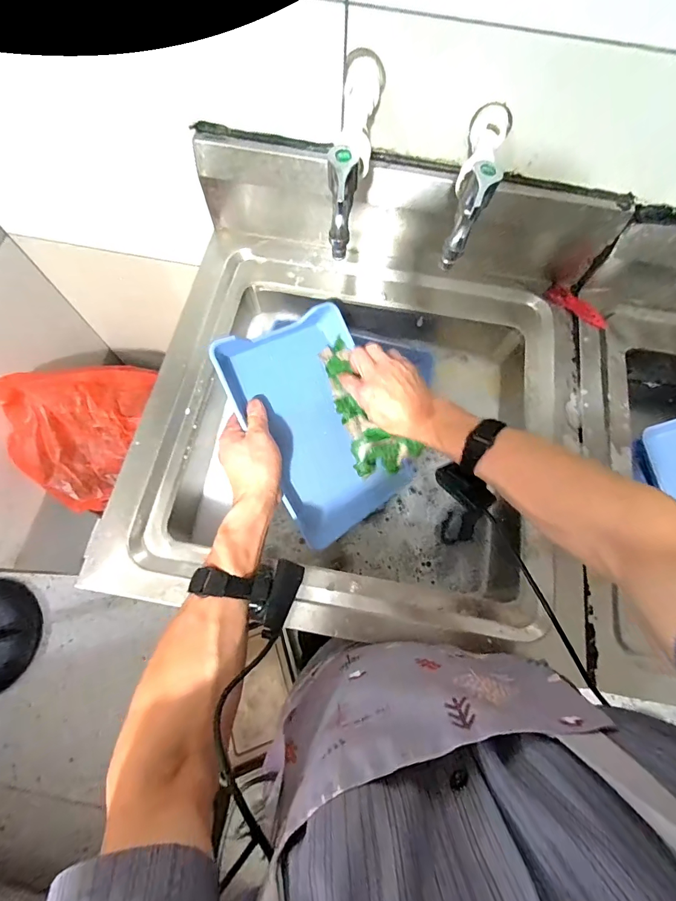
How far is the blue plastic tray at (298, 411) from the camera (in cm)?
52.8
